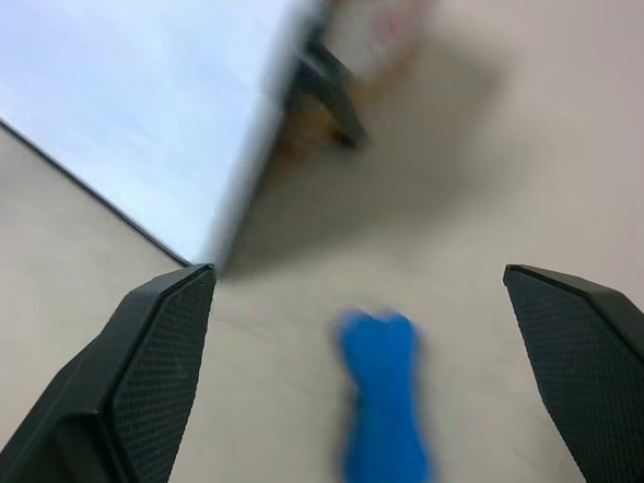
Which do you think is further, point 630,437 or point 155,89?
point 155,89

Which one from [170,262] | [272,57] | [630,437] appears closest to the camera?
[630,437]

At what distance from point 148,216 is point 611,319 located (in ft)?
0.62

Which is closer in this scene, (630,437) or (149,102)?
(630,437)

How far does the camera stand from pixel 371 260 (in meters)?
0.22

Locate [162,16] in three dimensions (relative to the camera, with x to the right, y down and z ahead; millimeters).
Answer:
(-63, -88, 165)

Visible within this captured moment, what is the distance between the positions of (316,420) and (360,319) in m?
0.05

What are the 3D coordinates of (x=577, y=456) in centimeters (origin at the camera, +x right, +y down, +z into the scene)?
(4.5, 3.8, 7.6)

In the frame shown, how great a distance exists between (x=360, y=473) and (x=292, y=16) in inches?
6.77

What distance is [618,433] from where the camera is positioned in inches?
2.60

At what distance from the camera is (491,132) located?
27.2 cm

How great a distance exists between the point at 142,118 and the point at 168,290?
13.7 centimetres

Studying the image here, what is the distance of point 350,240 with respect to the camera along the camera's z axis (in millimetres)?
221

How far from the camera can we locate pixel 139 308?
7.1 cm

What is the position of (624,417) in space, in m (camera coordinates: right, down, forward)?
(0.045, 0.026, 0.065)

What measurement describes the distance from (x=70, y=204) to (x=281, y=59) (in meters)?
0.13

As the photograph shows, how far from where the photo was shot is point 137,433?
2.41 inches

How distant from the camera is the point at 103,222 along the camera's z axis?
0.674 ft

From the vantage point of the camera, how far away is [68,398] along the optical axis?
2.22 inches

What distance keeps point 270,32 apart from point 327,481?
0.561 ft

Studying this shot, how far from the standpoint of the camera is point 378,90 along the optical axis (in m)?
0.26

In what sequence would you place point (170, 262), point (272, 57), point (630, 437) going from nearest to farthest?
point (630, 437)
point (272, 57)
point (170, 262)
